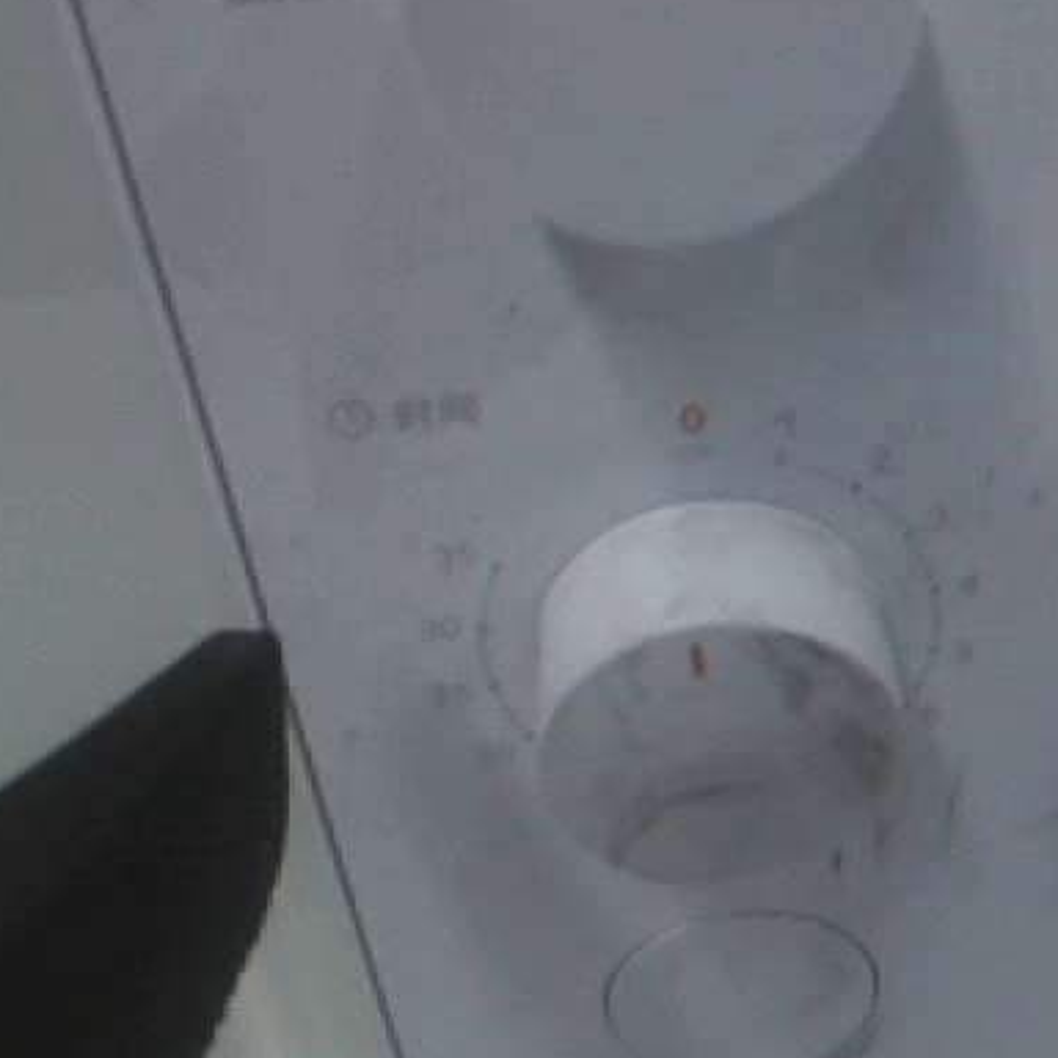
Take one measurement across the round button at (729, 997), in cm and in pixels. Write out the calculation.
Real size ≈ 3.5 cm
Opposite edges: (607, 997), (874, 997)
Size in the image = 874 − 607 = 267 px
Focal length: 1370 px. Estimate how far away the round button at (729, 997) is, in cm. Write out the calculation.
Depth = focal length × real size ÷ size in the image = 1370 × 3.5 ÷ 267 = 18.0 cm
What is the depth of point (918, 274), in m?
0.12
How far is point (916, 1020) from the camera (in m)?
0.18
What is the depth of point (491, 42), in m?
0.10
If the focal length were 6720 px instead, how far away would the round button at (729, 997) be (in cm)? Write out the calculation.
Depth = focal length × real size ÷ size in the image = 6720 × 3.5 ÷ 267 = 88.1 cm
